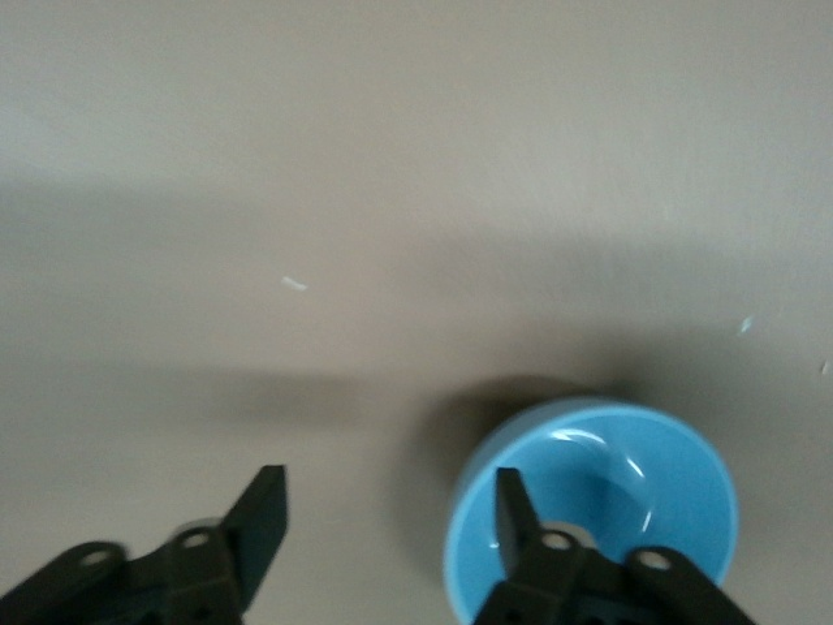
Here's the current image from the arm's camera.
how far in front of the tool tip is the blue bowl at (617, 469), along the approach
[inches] 3.2
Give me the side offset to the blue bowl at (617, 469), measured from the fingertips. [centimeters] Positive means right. 10.7
